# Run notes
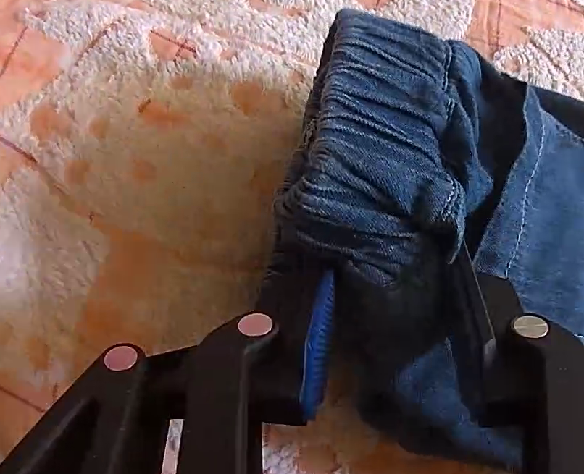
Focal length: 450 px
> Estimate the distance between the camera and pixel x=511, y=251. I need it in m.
Roughly 0.129 meters.
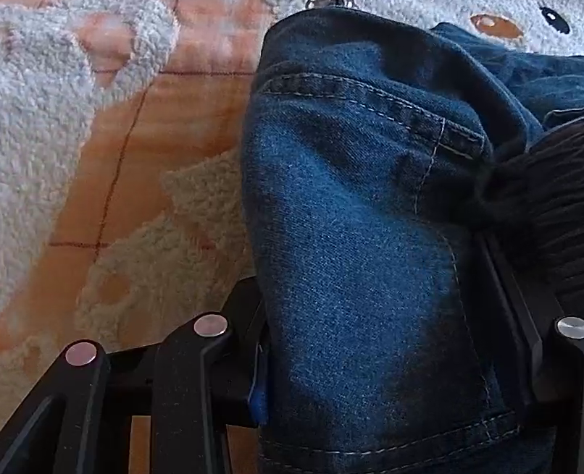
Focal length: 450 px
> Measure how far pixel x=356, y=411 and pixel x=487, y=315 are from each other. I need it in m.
Roughly 0.037 meters.
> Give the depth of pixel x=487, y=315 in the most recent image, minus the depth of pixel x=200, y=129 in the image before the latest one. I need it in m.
-0.070 meters.
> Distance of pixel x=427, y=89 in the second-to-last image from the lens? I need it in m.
Roughly 0.119 meters.
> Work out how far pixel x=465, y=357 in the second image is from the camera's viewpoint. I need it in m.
Roughly 0.094 meters.
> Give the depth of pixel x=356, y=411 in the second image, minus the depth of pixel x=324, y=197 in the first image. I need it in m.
-0.021 meters.
